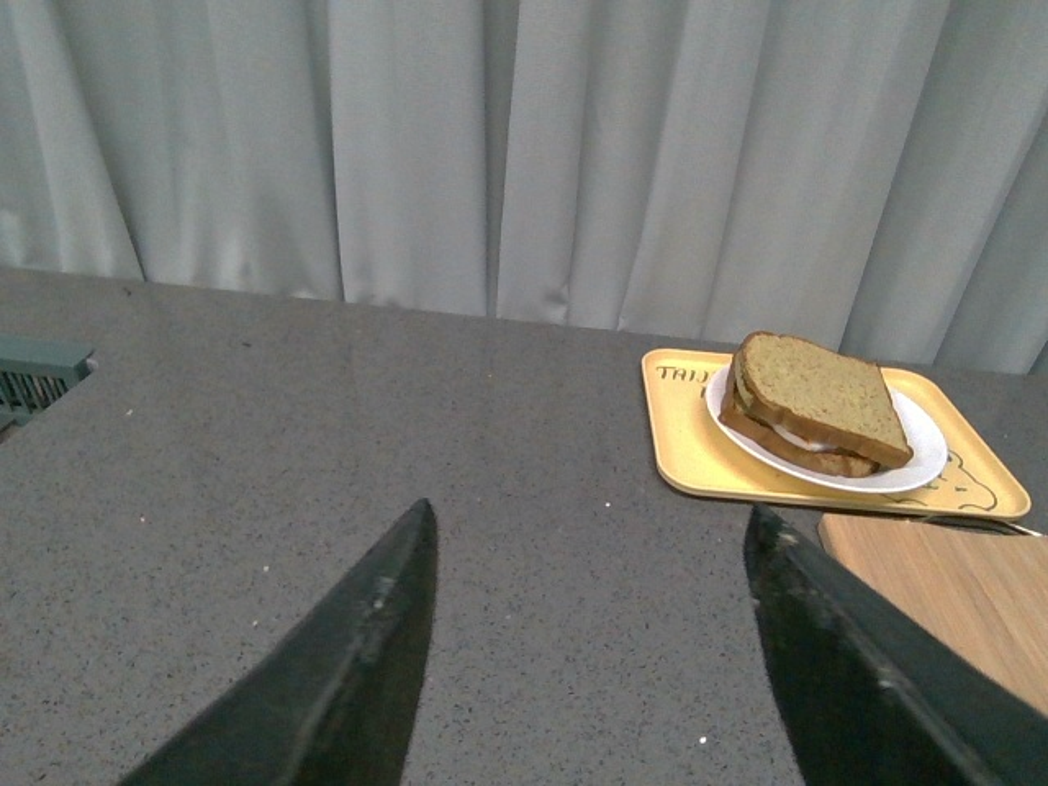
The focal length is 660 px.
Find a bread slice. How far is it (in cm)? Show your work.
Location: (827, 397)
Edges: (734, 363), (899, 423)
Apparent span = sqrt((899 - 734)^2 + (423 - 363)^2) = 176 px
True span: about 14.5 cm
Distance = focal length * true span / apparent span = 660 * 14.5 / 176 = 54.4 cm
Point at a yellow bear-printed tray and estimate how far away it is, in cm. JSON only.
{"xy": [700, 462], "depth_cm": 56.5}
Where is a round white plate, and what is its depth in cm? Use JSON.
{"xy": [926, 438], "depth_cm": 57.2}
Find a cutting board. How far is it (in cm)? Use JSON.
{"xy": [973, 588], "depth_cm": 44.7}
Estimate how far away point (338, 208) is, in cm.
72.5
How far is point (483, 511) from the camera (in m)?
0.50
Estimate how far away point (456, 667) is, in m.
0.38
